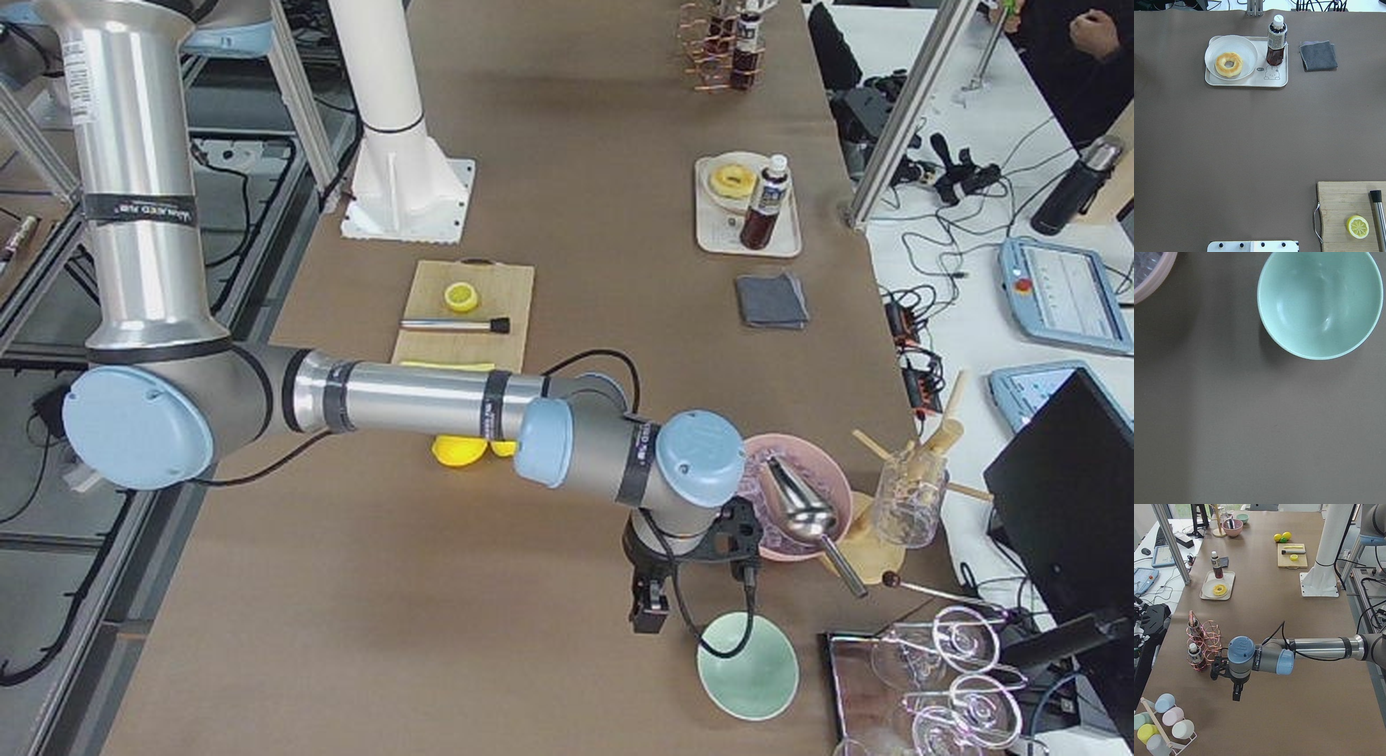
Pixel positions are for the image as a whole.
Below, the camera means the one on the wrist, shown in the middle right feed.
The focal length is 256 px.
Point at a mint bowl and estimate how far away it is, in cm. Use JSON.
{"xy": [1320, 302], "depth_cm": 32.6}
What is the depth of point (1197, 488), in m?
0.35
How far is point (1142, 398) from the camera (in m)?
0.33
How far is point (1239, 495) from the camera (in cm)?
35.0
